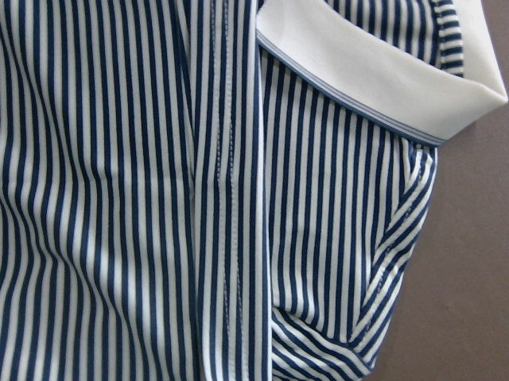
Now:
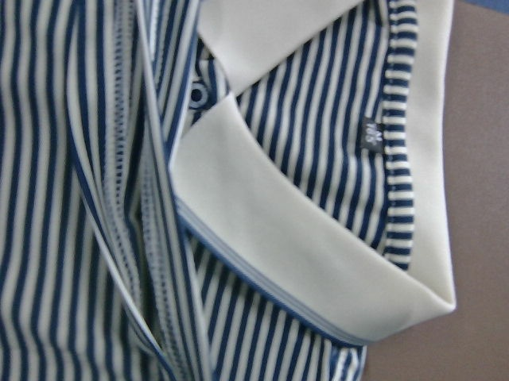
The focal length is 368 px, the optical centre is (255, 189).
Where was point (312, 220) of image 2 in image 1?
[377, 49]
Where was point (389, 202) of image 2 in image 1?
[438, 26]
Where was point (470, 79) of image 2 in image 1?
out of view
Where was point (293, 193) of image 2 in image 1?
[359, 32]
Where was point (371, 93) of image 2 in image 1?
out of view
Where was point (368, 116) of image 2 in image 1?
out of view
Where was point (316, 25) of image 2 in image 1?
out of view
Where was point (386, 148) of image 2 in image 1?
out of view
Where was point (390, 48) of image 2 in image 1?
out of view
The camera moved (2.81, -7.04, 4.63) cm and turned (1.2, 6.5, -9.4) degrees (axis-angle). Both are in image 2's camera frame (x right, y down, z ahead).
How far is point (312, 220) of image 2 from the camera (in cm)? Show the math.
In image 1: (377, 49)
Lens distortion: small
Corrected for the turn = (377, 49) rotated by (-1.2, -6.5, 9.4) degrees = (351, 80)
Parallax in y = 80 - 220 = -140 px
Pixels from centre = 80 - 189 = -109 px
Depth = (focal length * move down - pixels from centre * move ahead) / parallax = (368 * (-7.04) - (-109) * 4.63) / (-140) = (-2590.72 - (-504.67)) / (-140) = -2086.05 / (-140) = 14.9 cm
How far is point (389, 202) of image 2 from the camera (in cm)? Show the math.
In image 1: (438, 26)
Lens distortion: small
Corrected for the turn = (438, 26) rotated by (-1.2, -6.5, 9.4) degrees = (409, 70)
Parallax in y = 70 - 202 = -132 px
Pixels from centre = 70 - 189 = -119 px
Depth = (focal length * move down - pixels from centre * move ahead) / parallax = (368 * (-7.04) - (-119) * 4.63) / (-132) = (-2590.72 - (-550.97)) / (-132) = -2039.75 / (-132) = 15.5 cm
